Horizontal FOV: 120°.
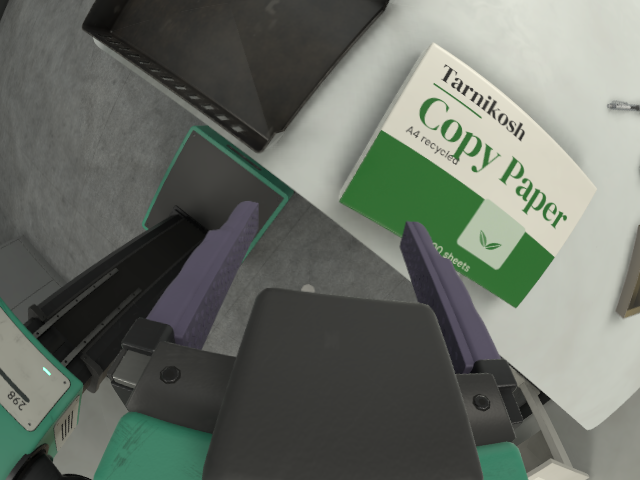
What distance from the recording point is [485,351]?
0.081 m

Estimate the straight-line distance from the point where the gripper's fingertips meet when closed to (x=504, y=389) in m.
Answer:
0.121

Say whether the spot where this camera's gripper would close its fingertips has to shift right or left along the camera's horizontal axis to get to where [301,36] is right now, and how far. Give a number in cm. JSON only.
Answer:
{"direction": "left", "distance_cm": 2.9}

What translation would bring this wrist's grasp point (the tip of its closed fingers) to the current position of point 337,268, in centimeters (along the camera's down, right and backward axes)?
(12.6, 6.6, -109.2)

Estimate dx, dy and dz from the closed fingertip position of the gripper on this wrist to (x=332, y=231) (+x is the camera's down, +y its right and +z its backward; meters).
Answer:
(-0.025, 0.043, -1.035)

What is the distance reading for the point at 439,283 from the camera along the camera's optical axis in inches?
4.47

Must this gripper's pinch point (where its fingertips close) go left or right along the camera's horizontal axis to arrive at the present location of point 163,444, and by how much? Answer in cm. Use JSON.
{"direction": "left", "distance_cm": 3.3}

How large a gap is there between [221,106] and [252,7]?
0.139 m

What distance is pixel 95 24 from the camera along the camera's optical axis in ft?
0.909

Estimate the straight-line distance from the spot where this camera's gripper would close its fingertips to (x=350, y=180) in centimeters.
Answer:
17.5

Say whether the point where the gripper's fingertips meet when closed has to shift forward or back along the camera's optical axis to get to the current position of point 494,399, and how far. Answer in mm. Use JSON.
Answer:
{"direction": "back", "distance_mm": 113}

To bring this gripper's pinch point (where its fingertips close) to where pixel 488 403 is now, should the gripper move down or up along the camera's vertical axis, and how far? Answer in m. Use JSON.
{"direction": "down", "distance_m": 0.045}

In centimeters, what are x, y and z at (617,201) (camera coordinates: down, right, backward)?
(-6.5, 50.3, -34.0)

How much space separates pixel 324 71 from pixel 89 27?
1.154 ft

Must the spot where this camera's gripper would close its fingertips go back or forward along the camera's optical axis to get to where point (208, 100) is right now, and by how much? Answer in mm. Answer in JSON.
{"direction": "forward", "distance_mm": 175}

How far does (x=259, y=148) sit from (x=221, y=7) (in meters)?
0.211

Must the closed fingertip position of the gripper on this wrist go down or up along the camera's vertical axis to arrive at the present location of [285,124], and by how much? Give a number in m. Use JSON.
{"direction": "up", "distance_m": 0.133}

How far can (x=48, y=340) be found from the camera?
0.373 metres

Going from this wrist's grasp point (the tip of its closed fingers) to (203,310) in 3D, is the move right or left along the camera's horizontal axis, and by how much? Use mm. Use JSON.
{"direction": "left", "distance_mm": 44}

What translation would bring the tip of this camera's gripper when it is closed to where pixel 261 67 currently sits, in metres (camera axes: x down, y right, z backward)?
(-0.204, -0.078, -0.164)
